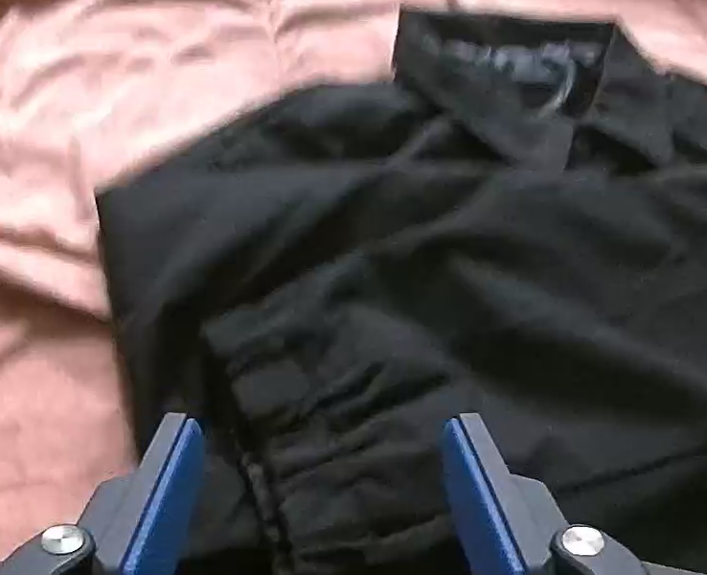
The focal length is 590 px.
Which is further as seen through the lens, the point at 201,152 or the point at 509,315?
the point at 201,152

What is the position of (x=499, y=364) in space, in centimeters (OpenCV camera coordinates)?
(6.0, 3.2, 23.4)

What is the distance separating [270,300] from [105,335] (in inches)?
3.19

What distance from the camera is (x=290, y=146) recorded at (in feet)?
0.971

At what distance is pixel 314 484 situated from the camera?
204 mm

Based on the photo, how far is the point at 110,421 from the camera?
23.1cm

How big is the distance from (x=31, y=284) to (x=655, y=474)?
0.294m

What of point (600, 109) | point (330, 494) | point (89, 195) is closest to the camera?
point (330, 494)

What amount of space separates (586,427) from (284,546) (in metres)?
0.129

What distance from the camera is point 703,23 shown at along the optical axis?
17.78 inches

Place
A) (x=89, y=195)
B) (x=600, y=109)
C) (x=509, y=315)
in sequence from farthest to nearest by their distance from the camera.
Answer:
(x=600, y=109)
(x=89, y=195)
(x=509, y=315)

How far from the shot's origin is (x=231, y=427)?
0.215 meters

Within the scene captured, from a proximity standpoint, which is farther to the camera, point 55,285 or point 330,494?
point 55,285

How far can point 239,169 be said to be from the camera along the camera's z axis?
0.286m

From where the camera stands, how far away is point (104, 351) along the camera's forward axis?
24.7 cm

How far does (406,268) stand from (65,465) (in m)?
0.168

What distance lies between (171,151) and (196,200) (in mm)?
59

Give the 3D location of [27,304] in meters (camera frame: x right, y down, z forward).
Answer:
(-0.156, 0.009, 0.253)

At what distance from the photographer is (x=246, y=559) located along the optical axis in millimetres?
191

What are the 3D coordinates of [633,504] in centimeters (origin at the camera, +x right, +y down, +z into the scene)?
(11.5, 8.9, 21.0)

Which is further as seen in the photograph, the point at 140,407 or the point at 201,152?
the point at 201,152

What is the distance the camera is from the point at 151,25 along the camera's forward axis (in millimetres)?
371

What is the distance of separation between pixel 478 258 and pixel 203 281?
11.8cm
